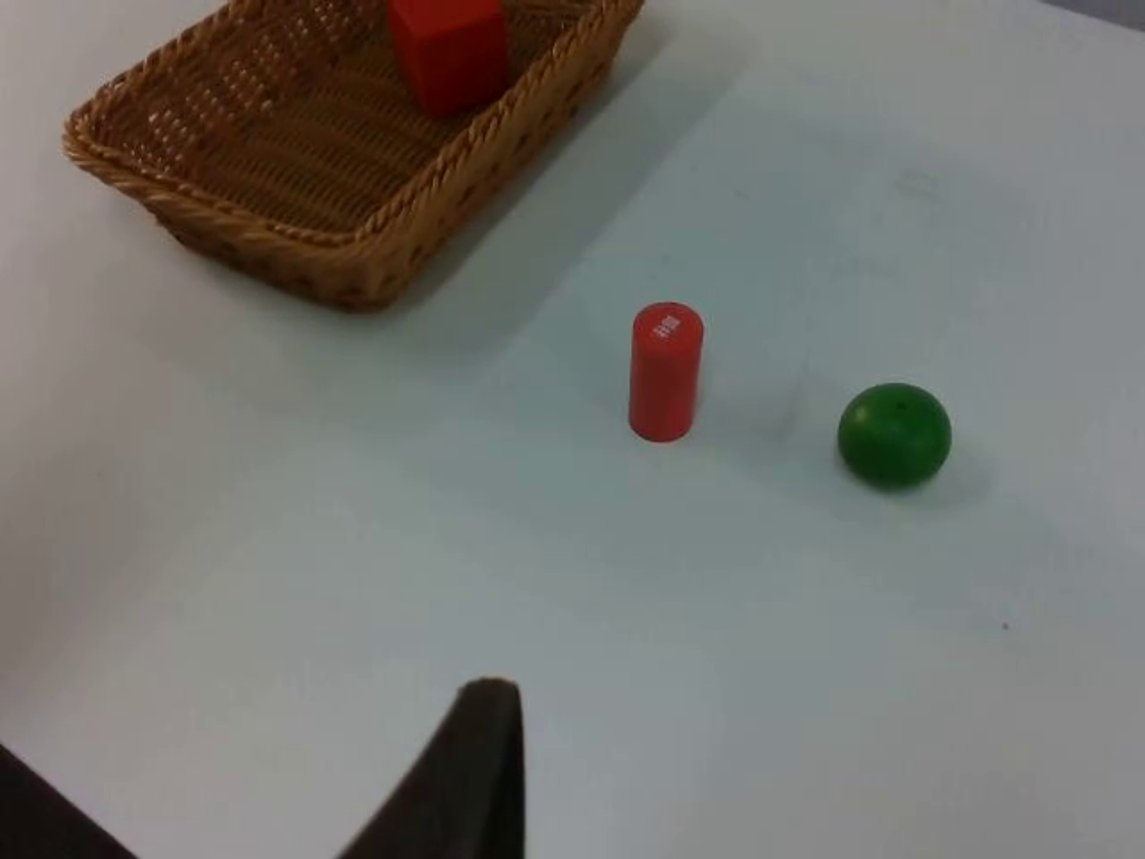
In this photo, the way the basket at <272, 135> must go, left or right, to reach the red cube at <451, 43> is right.
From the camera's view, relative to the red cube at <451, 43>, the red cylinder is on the right.
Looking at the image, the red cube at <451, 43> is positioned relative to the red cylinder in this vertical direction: up.
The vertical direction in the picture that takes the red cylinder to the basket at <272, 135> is up.
